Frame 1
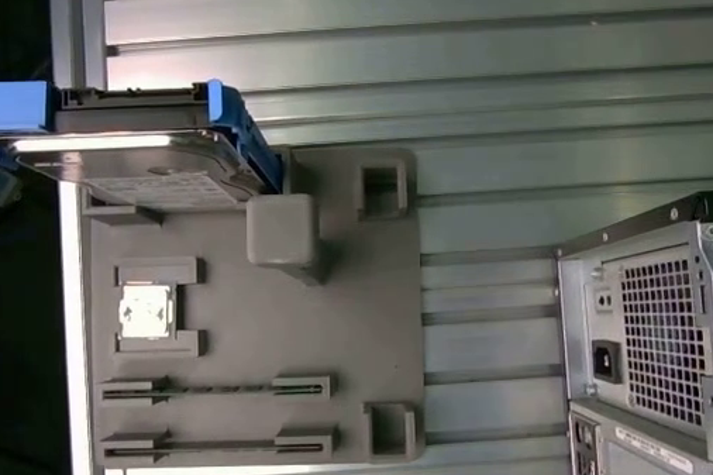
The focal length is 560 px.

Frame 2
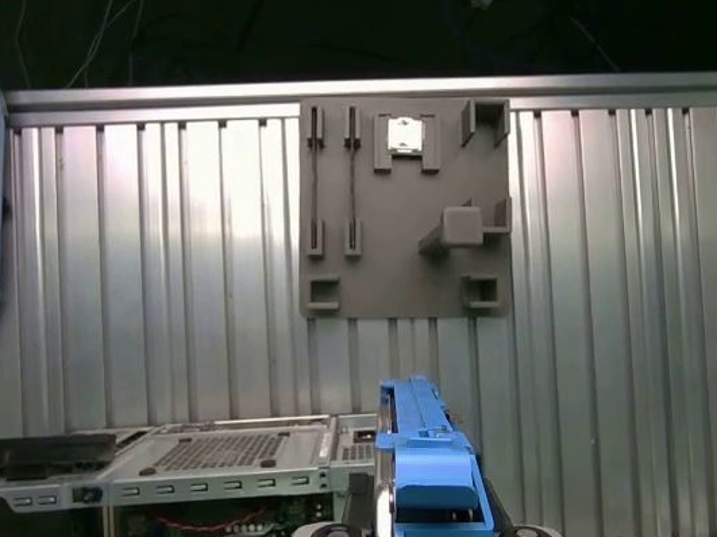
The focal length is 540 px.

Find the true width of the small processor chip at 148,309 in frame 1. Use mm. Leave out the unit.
34
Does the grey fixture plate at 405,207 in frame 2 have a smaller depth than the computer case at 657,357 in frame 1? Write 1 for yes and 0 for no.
0
